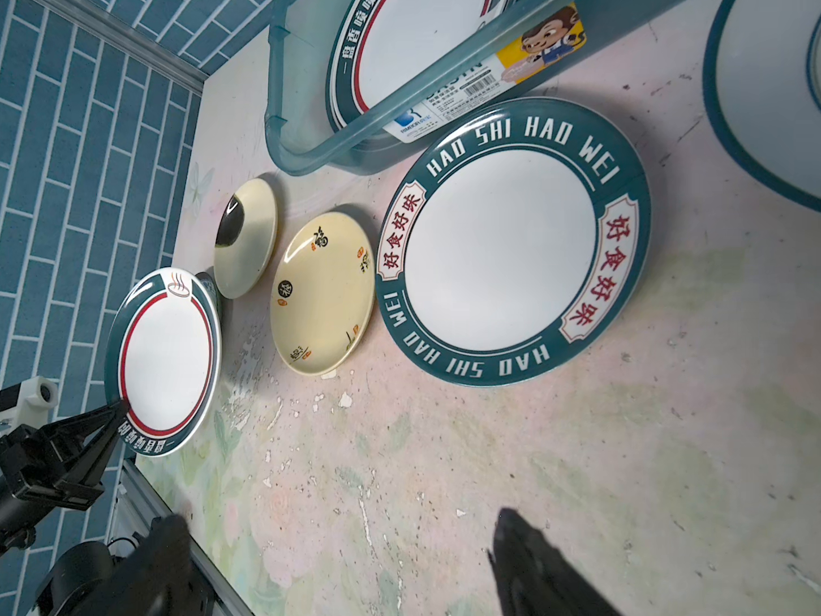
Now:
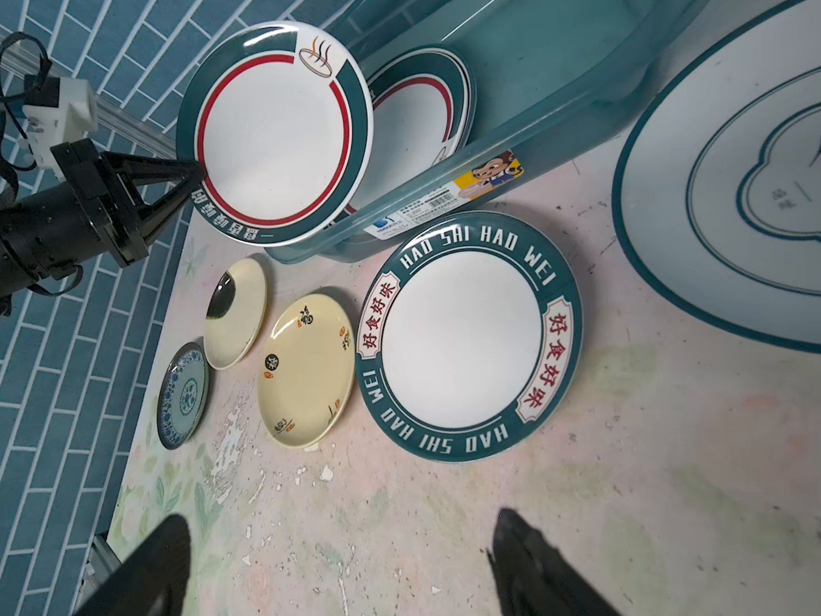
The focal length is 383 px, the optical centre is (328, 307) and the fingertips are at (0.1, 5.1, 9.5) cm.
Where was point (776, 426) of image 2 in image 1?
out of view
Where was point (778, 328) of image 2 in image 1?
out of view
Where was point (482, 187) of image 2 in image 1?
[531, 65]
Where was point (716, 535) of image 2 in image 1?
[796, 462]
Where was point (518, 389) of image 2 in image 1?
[563, 305]
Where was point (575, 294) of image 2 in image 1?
[643, 191]
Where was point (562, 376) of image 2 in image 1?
[619, 288]
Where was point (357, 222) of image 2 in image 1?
[373, 120]
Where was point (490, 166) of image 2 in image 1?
[545, 33]
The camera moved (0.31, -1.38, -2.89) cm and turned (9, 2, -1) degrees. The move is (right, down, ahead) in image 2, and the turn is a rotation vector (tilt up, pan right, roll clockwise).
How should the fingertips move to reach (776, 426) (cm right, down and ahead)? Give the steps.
In image 1: out of view, so can't triangulate
Depth by eye ~ 18.1 cm
Right of the camera ~ 21.3 cm
Down from the camera ~ 5.2 cm
Offset = (right, down, depth) - fingertips = (21.3, 5.2, 18.1) - (0.1, 5.1, 9.5) = (21.2, 0.1, 8.6) cm
Between the fingers? no
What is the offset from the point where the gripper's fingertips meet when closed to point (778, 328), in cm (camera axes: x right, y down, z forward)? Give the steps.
In image 1: out of view, so can't triangulate
Depth by eye ~ 18.7 cm
Right of the camera ~ 22.1 cm
Down from the camera ~ 0.9 cm
Offset = (right, down, depth) - fingertips = (22.1, 0.9, 18.7) - (0.1, 5.1, 9.5) = (22.0, -4.2, 9.2) cm
Between the fingers? no
